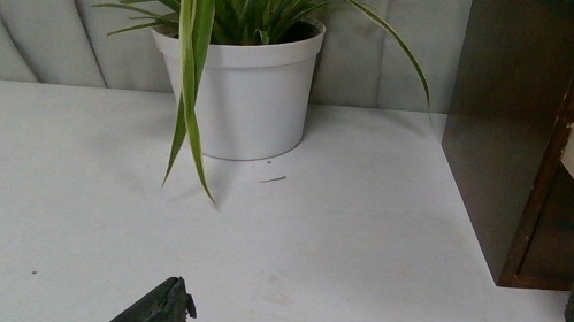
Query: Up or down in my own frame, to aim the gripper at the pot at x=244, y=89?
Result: down
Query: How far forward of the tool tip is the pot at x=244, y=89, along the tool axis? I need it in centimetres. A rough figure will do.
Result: 37
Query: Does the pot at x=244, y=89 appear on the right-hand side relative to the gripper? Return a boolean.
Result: false
